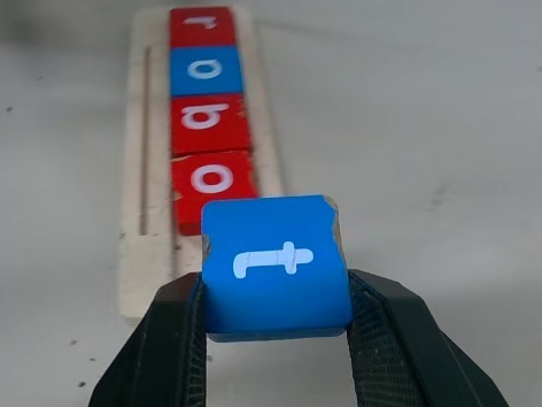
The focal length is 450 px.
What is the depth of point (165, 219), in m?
0.175
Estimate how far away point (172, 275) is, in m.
0.165
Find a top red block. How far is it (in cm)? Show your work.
Pixel: (199, 27)
Opposite edges: (170, 27), (233, 27)
Size in the image = 233 - 170 = 63 px
Real size ≈ 3.0 cm
Distance = focal length · real size / size in the image = 450 · 3.0 / 63 = 21.4 cm
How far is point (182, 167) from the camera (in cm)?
17.7
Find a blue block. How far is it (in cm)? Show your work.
Pixel: (276, 279)
Opposite edges: (202, 273), (345, 263)
Size in the image = √((345 - 202)² + (273 - 263)²) = 143 px
Real size ≈ 3.0 cm
Distance = focal length · real size / size in the image = 450 · 3.0 / 143 = 9.4 cm
